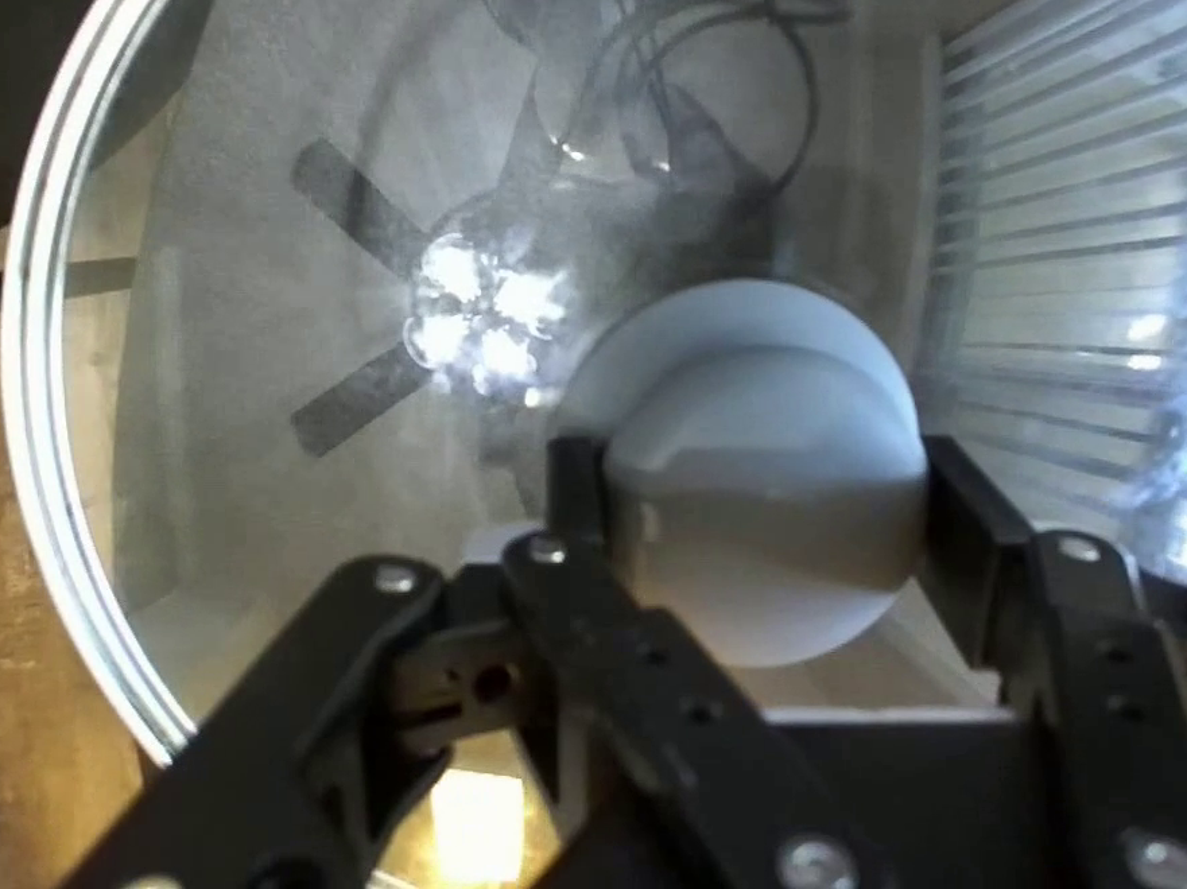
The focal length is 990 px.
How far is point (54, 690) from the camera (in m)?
1.335
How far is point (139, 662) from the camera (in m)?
0.210
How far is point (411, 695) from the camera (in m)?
0.112
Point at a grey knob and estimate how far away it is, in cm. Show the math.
Position in the image: (760, 578)
Endpoints: (692, 289), (827, 653)
Span in the image = √((827 - 692)² + (653 - 289)²) = 388 px
True span ≈ 6.4 cm
Distance from the camera = focal length × true span / span in the image = 990 × 6.4 / 388 = 16.3 cm
